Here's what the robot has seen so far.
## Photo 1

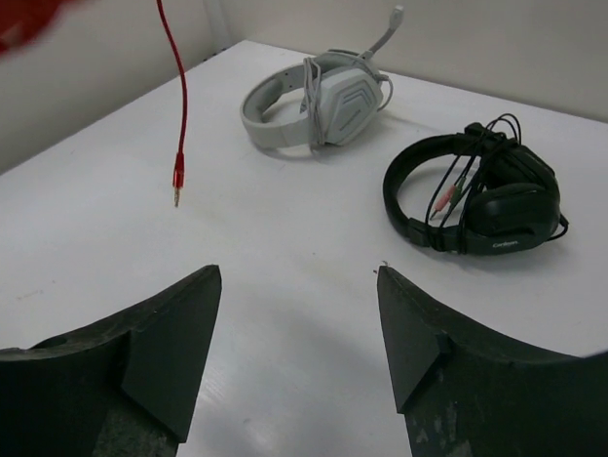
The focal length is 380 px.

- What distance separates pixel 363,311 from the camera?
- About 36.5 cm.
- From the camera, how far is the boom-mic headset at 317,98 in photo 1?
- It's about 49.1 cm away.
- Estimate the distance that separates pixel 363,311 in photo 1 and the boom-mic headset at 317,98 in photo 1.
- I'd say 28.0 cm.
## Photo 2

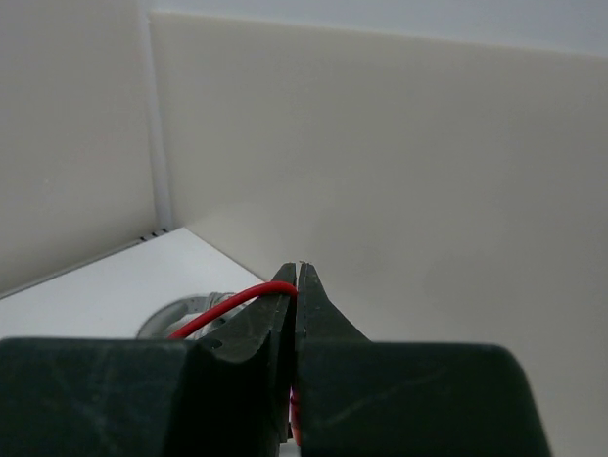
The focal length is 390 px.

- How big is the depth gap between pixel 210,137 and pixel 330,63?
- It's 23.3 cm farther away.
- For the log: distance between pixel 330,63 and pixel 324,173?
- 16.0 cm
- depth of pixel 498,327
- Maybe 49.9 cm.
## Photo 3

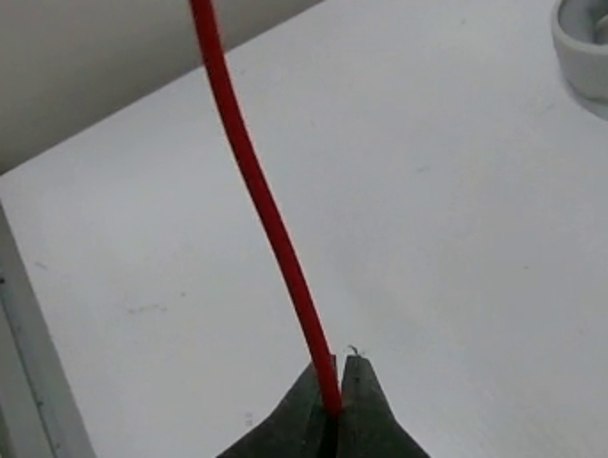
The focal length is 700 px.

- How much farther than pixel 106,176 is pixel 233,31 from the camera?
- 14.7 cm farther.
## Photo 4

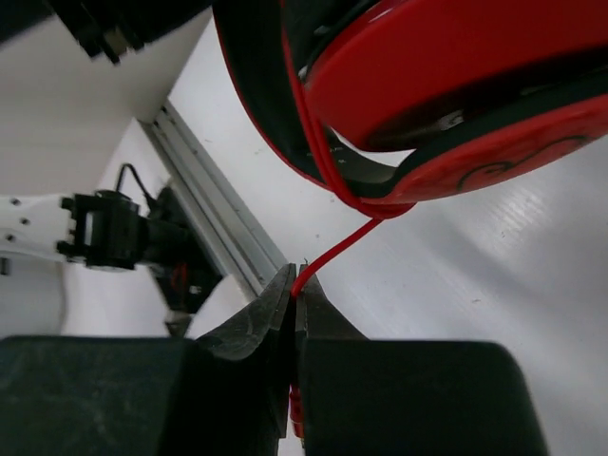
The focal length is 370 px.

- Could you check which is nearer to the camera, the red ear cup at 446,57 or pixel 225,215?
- The red ear cup at 446,57, I think.
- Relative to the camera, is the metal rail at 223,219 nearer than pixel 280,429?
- Nope.
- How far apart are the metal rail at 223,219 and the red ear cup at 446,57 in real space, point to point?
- I'd say 43.3 cm.
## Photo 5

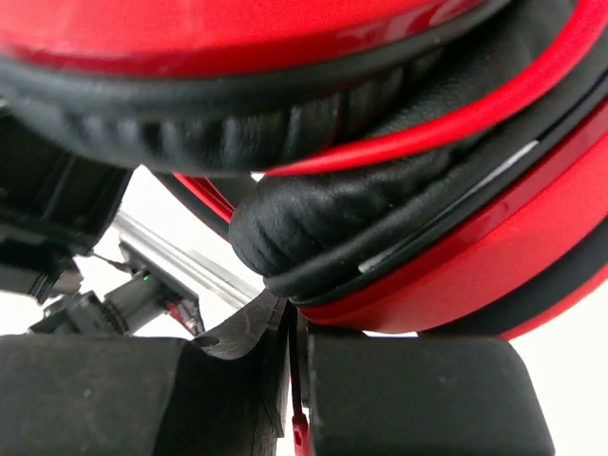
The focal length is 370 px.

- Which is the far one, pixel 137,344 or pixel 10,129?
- pixel 10,129
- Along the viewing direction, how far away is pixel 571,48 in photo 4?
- Approximately 7.2 cm.
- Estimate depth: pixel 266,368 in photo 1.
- Somewhere near 33.8 cm.
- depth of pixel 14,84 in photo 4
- 53.9 cm or so.
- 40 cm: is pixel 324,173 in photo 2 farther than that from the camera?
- Yep.
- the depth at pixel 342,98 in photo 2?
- The depth is 52.6 cm.
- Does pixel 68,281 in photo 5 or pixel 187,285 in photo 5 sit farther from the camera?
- pixel 187,285 in photo 5
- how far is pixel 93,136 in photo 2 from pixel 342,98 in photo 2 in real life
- About 52.1 cm, straight-line.
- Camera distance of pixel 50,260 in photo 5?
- Pixel 50,260 in photo 5 sits about 14.4 cm away.
